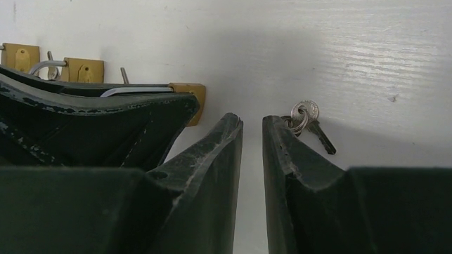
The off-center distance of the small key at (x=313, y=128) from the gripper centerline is 1.4 inches right.
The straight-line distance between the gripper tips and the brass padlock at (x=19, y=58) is 12.1 inches.
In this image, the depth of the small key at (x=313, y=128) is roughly 6.7 inches.
